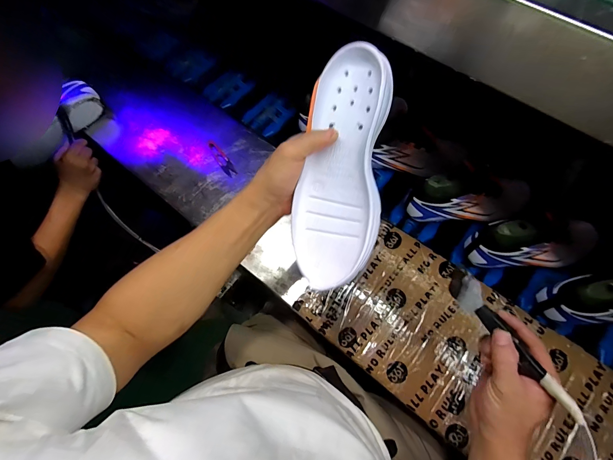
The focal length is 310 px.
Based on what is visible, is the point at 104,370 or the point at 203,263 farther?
the point at 203,263

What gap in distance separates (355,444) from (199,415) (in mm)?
179

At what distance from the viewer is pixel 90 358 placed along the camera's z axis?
10.27 inches

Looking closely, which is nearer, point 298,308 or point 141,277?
point 141,277

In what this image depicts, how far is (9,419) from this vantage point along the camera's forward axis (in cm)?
18.4

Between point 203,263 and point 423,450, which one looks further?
point 423,450

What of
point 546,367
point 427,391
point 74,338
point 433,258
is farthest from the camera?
point 433,258

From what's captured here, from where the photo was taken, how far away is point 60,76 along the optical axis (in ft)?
3.55

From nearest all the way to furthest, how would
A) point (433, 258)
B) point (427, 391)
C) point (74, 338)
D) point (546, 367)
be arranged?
1. point (74, 338)
2. point (546, 367)
3. point (427, 391)
4. point (433, 258)

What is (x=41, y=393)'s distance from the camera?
20.8 cm

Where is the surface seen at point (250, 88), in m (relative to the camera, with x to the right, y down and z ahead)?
(-0.138, -0.352, 0.757)

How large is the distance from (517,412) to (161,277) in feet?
1.30

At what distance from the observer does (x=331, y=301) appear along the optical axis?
527mm

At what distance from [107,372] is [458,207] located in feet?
1.87

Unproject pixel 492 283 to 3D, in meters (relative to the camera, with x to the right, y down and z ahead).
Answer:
(0.348, 0.099, 0.570)

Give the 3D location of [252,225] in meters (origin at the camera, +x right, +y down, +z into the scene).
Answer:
(-0.064, -0.006, 0.362)

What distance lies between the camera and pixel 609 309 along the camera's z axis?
18.58 inches

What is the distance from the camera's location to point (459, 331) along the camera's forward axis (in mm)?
501

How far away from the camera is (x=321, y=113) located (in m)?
0.36

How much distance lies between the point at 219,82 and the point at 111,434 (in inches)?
29.87

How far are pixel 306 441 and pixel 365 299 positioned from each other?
0.27m

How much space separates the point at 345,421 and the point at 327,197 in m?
0.26

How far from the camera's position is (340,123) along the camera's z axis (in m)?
0.35
